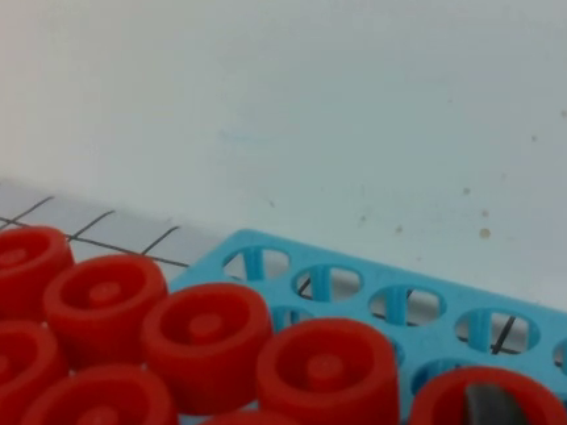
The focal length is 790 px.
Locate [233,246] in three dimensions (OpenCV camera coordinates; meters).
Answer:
(-0.021, 0.015, 0.338)

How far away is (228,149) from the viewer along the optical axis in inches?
16.79

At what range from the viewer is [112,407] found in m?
0.16

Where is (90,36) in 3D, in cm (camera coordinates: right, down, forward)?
(-10.6, -9.7, 44.4)

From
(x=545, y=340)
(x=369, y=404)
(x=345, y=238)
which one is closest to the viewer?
(x=369, y=404)

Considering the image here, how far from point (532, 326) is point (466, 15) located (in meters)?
0.13

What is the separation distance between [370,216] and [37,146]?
0.762 feet

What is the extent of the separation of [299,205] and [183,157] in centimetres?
7.6

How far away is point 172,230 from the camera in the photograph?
466 millimetres

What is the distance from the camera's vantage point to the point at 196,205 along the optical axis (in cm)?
45.7

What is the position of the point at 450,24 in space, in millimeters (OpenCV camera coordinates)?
(70, -79, 333)

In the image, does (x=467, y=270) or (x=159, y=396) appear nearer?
(x=159, y=396)

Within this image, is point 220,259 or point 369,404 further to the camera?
point 220,259

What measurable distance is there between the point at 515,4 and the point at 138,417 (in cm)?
23.4

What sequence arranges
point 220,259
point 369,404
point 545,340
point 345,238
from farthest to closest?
point 345,238, point 220,259, point 545,340, point 369,404

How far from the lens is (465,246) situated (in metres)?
0.38

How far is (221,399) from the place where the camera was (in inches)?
6.89

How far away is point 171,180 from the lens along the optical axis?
0.46 m

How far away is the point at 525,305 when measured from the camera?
276 mm

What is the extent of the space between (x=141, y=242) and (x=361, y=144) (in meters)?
0.15

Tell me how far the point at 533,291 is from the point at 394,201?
77 mm

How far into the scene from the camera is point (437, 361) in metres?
0.26

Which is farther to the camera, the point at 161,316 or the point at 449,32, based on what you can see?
the point at 449,32
